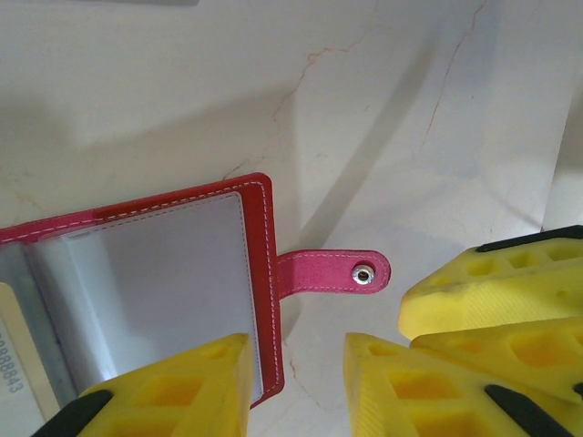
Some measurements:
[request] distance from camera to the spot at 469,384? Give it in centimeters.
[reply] Roughly 6.4 centimeters.
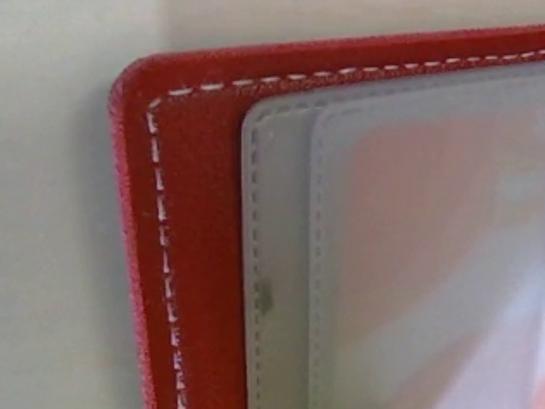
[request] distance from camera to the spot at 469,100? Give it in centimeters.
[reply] Roughly 7.6 centimeters.
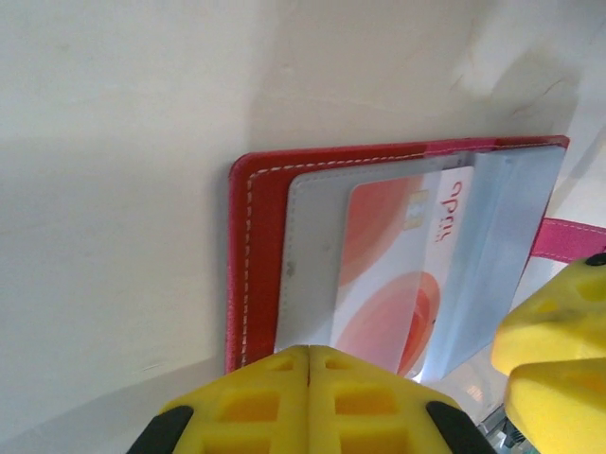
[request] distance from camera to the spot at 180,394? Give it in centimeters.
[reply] Roughly 8.9 centimeters.
